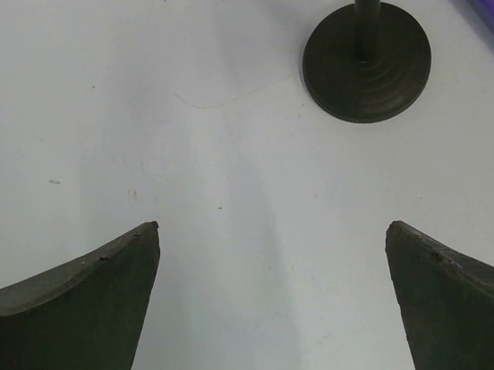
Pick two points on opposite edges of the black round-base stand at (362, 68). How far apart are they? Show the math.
Physical size ≈ 11.0 cm
Edge pixels: (336, 116), (397, 7)
Size in the image = √((397 − 336)² + (116 − 7)²) = 125 px
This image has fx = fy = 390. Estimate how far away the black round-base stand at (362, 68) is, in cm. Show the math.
Depth = focal length × physical size ÷ size in the image = 390 × 11.0 ÷ 125 = 34.3 cm
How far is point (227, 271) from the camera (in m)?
0.34
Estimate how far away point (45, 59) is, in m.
0.42
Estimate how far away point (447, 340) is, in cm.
9.6
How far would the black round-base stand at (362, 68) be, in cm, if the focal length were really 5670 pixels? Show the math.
Depth = focal length × physical size ÷ size in the image = 5670 × 11.0 ÷ 125 = 499.0 cm
